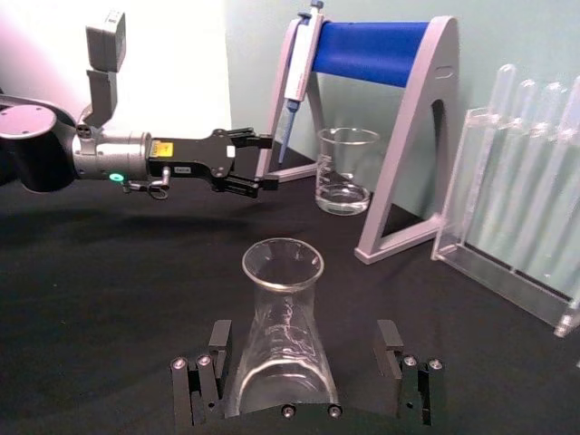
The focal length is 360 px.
Q1. Find a flask. Give the pixel, then the depth in cm.
A1. [283, 336], 19.8cm

Q2. Could you tell me how far apart the surface at [237, 188] and the surface at [542, 204] really are in cm?
A2. 34.1cm or so.

